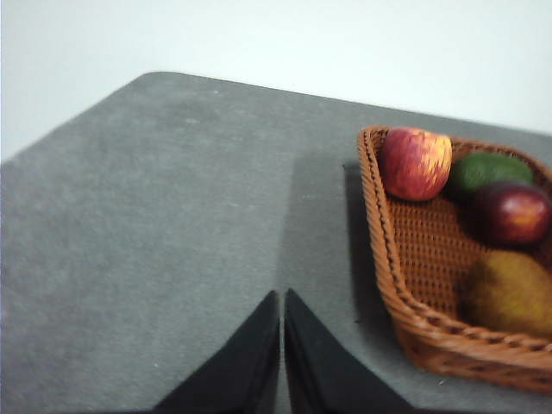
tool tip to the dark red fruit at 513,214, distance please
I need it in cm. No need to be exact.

28 cm

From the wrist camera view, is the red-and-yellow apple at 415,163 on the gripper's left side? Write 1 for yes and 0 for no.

0

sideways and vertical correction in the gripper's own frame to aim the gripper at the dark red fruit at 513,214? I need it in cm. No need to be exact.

19 cm right / 5 cm down

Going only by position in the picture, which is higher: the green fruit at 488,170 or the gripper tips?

the green fruit at 488,170

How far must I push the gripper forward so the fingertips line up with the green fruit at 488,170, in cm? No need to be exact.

26 cm

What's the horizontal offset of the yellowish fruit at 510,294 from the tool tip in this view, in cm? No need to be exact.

14 cm right

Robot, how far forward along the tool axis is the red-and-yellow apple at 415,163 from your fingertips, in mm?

254 mm

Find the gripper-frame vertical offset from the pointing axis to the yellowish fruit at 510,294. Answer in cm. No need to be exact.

7 cm down

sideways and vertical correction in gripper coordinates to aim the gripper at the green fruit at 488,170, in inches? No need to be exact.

8 in right / 1 in down

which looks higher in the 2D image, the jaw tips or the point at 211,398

the jaw tips

